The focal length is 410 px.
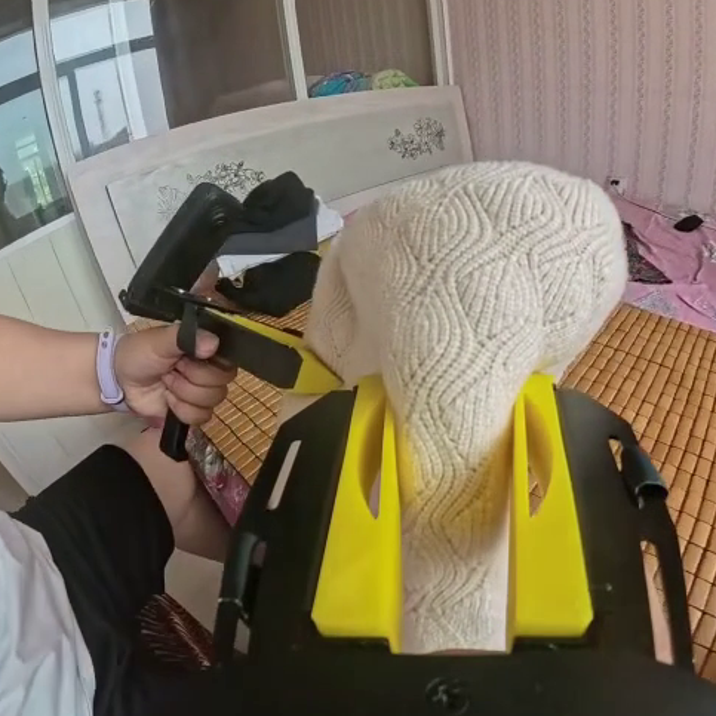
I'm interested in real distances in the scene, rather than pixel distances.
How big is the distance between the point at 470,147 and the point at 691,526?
2221 millimetres

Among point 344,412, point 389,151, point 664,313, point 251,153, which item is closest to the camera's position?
point 344,412

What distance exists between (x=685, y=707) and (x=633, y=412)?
659 mm

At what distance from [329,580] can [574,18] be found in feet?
7.298

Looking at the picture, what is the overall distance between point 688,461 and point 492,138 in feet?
6.751

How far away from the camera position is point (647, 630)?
4.5 cm

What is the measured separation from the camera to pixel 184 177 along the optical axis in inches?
51.48

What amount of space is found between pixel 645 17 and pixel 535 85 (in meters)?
0.642

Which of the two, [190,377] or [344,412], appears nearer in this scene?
[344,412]

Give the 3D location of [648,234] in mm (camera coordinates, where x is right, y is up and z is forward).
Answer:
(961, 434, 1136)

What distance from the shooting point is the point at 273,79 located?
155.8cm

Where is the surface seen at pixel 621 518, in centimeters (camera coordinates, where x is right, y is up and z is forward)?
(4.8, -3.0, 6.3)

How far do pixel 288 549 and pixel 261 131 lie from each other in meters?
1.647

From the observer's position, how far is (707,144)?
1.184 m

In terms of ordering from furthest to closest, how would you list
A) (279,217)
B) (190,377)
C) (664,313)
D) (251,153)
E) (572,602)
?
(251,153)
(279,217)
(664,313)
(190,377)
(572,602)

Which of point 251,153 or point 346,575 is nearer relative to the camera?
point 346,575

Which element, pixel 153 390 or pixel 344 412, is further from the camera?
pixel 153 390

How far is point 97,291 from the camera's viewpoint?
1.296 m

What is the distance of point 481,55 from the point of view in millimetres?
1772

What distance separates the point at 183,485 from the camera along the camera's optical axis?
70.3cm

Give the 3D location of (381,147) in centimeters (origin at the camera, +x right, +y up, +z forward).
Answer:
(7.5, 95.1, 175.8)

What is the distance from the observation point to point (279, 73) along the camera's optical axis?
1.520 metres

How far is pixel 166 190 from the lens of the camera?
128.5 cm
